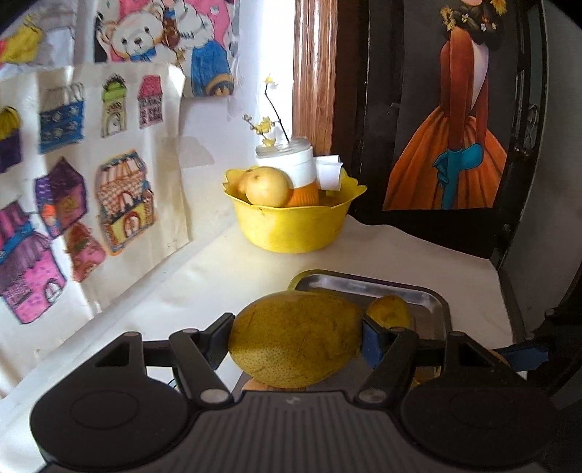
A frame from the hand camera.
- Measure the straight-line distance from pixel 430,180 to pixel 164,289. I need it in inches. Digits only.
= 31.1
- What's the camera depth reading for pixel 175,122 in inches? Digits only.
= 11.6
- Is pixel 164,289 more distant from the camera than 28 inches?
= No.
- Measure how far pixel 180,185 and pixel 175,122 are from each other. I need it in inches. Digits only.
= 3.6
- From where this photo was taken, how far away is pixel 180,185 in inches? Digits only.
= 13.6
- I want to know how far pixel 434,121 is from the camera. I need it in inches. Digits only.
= 25.5
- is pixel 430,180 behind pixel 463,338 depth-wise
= Yes.
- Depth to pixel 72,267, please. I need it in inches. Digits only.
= 8.0
